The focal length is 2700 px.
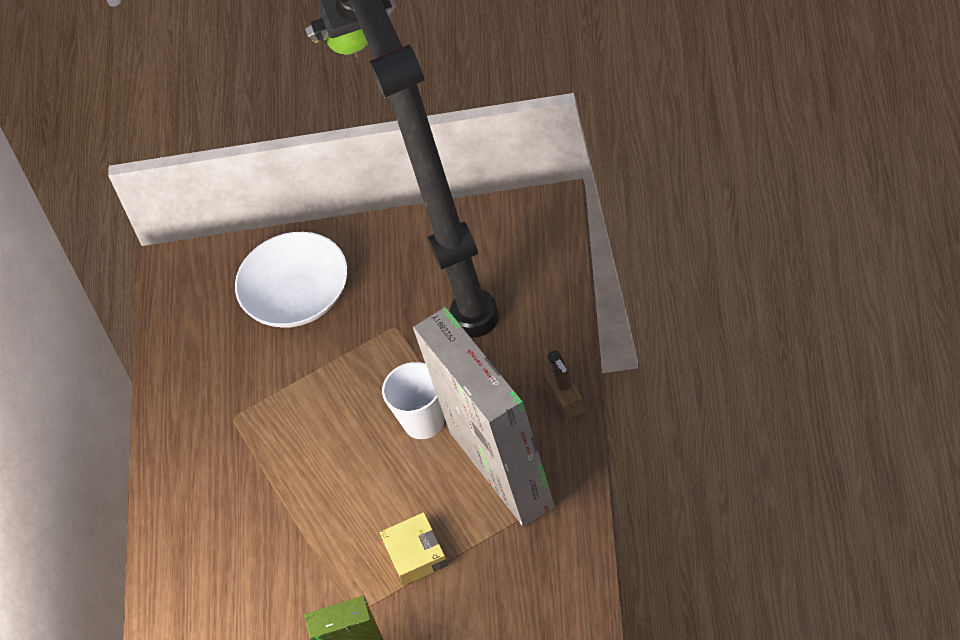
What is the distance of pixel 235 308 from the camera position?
423.0 centimetres

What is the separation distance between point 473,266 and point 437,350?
29.0 cm

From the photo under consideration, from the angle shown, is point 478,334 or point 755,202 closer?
point 478,334

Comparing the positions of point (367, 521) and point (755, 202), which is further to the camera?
point (755, 202)

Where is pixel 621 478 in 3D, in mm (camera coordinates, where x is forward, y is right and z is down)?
(4644, 243, 273)

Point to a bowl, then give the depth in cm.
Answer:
(291, 279), 423.8 cm

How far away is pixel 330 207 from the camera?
4.361 m

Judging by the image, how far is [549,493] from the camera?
3.878 meters

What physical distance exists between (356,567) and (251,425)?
0.316 meters

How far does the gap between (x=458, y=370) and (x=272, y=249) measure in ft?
2.026

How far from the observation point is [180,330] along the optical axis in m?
4.225

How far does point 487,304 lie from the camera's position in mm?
4101

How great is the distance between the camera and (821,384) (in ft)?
15.354

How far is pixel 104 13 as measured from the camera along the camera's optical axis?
5.516 m

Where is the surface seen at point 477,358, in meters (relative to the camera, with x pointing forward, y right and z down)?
(3.742, -0.003, 0.053)

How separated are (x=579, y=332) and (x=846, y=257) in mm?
907

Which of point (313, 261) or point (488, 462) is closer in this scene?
point (488, 462)

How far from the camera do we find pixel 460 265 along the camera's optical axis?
13.078ft
